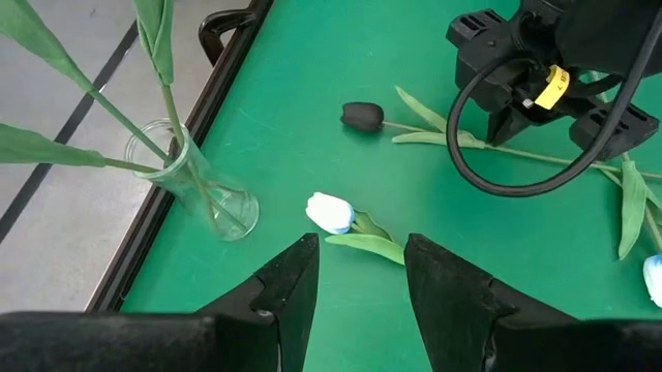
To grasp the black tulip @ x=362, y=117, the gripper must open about 0.05 metres.
